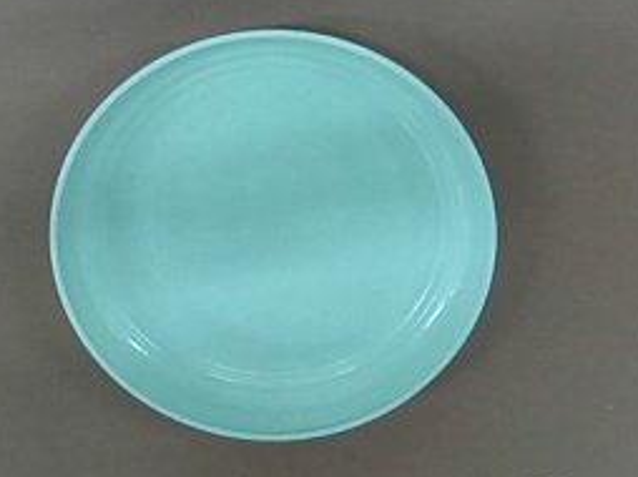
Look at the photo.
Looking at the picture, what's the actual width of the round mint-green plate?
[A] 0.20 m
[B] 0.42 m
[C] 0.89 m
A
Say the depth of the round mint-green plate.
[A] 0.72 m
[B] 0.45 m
B
